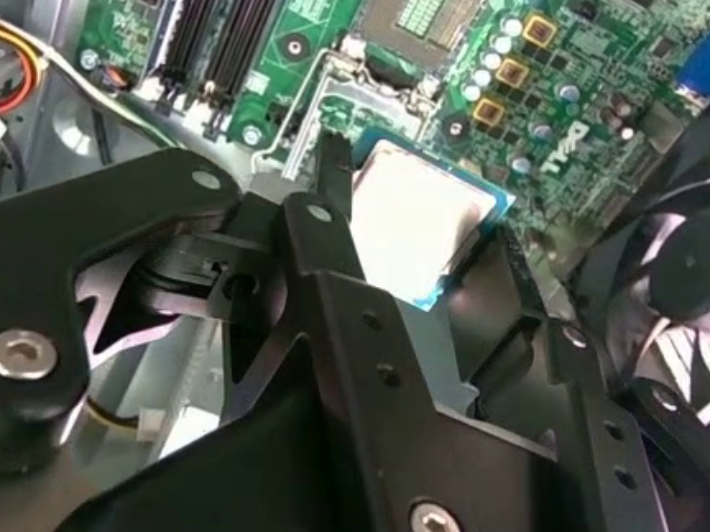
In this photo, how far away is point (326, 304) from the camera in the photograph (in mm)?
87

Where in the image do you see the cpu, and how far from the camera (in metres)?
(421, 219), 0.149 metres

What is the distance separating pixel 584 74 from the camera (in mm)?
262

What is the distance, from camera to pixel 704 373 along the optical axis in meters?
0.184

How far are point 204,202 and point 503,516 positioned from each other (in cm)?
6.2

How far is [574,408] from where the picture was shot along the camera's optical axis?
0.316ft

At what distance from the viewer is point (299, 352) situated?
8.9 centimetres

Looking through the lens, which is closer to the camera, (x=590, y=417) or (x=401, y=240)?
(x=590, y=417)

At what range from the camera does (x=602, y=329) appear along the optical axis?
0.758 ft

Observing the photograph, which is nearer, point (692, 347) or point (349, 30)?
point (692, 347)

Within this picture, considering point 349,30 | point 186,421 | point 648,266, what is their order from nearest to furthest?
point 186,421, point 648,266, point 349,30

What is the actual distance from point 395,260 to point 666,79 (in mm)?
174

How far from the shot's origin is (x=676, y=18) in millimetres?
247

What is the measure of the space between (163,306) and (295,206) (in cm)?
2.7

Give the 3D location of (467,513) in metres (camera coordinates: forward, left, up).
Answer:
(0.067, -0.012, -0.025)

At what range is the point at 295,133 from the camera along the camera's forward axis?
28.0 cm

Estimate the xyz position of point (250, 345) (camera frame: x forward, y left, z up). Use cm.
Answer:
(10.9, 1.7, -1.3)

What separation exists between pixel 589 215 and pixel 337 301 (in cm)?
23.8
